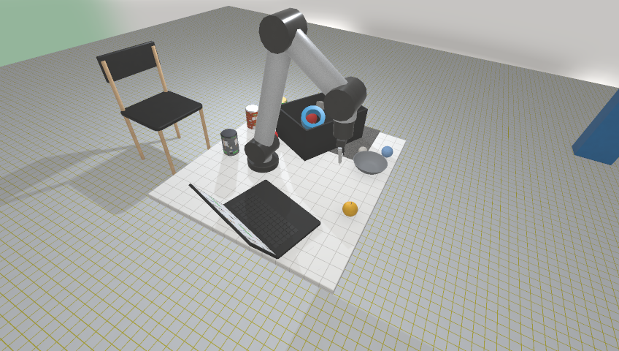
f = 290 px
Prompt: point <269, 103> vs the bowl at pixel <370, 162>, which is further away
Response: The bowl at pixel <370, 162>

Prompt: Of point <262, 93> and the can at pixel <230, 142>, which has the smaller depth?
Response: Point <262, 93>

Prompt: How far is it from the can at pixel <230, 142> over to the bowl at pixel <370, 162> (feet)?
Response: 2.2 feet

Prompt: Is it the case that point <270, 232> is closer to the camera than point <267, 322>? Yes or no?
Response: Yes

